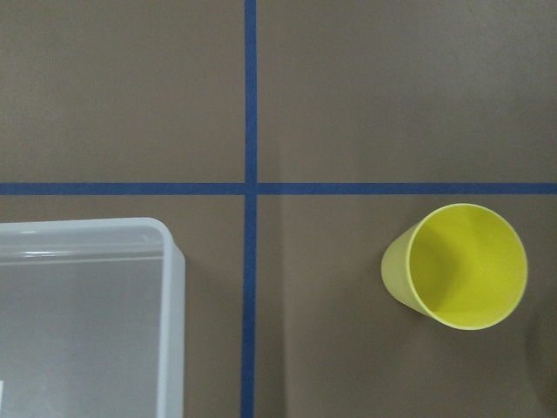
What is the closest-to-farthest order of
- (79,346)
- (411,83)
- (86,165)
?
(79,346)
(86,165)
(411,83)

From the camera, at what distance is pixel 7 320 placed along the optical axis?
0.975 feet

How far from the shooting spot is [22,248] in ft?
1.00

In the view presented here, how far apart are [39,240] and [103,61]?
0.15m

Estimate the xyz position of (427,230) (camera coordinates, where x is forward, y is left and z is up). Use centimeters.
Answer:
(31.4, -11.5, -1.5)

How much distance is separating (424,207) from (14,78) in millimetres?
353

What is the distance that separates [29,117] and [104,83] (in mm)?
65

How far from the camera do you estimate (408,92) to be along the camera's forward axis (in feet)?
1.17

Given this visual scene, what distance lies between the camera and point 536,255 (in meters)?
0.34

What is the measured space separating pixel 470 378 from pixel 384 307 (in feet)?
0.29

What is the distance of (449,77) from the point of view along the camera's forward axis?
36.2 cm

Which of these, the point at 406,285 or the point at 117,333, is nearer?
the point at 406,285

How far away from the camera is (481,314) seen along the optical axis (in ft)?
0.89

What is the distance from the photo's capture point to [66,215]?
1.029ft

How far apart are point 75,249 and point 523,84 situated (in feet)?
1.34

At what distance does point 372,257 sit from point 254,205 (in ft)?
0.35

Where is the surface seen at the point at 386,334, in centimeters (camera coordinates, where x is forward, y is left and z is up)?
(32.1, -8.6, -9.8)

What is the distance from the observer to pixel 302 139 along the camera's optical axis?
341 mm

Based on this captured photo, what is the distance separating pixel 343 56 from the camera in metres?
0.36

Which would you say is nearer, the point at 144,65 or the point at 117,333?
the point at 117,333

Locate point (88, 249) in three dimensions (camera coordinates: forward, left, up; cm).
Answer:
(31.0, 14.6, -2.9)

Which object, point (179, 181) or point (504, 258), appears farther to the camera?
point (179, 181)

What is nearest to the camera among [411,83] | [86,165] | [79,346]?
[79,346]
